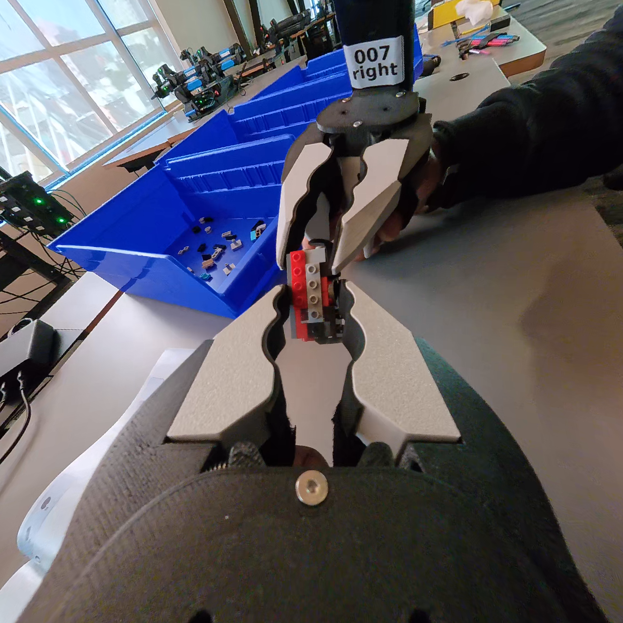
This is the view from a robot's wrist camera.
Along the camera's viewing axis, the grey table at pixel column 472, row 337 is 0.20 meters out.
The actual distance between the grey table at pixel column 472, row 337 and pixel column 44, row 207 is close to 1.50 meters.
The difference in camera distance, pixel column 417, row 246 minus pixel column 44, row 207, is -0.76 meters.
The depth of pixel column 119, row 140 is 2.66 meters.
